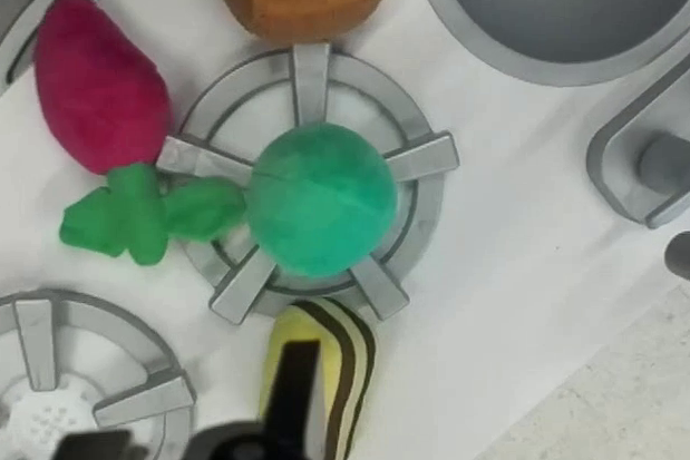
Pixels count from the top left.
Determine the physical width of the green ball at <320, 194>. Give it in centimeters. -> About 6.2 cm
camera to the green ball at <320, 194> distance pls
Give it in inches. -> About 13.1 in
